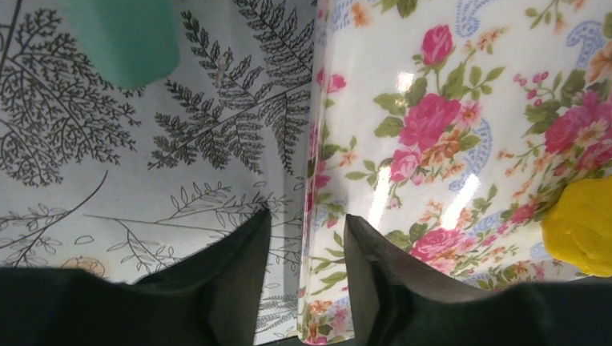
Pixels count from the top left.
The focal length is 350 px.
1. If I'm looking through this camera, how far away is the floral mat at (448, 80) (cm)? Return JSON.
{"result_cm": 12.8}
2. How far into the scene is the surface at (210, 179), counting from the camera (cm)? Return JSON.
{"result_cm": 13.1}
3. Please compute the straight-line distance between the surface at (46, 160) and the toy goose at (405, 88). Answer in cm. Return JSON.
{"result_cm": null}
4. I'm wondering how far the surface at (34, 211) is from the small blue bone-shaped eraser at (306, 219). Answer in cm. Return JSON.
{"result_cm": null}
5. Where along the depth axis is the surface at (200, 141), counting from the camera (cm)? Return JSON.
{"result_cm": 12.0}
